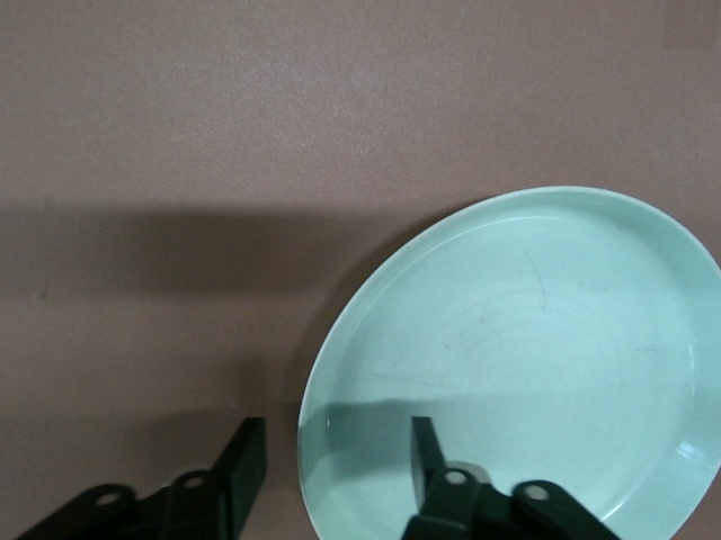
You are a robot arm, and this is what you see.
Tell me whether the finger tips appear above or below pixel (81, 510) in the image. above
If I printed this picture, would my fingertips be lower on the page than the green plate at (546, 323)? yes
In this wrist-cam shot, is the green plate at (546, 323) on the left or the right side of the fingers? right
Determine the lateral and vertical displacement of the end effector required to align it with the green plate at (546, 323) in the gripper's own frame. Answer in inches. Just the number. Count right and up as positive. (3.2, 1.7)
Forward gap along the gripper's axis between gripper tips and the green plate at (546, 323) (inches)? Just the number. 0.4
